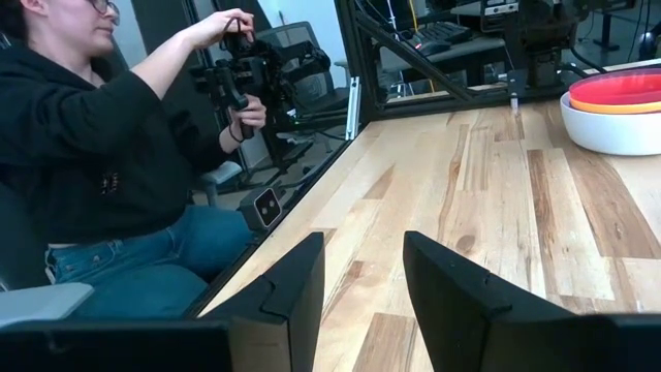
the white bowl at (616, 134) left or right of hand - Right.
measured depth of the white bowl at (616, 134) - 15.6 inches.
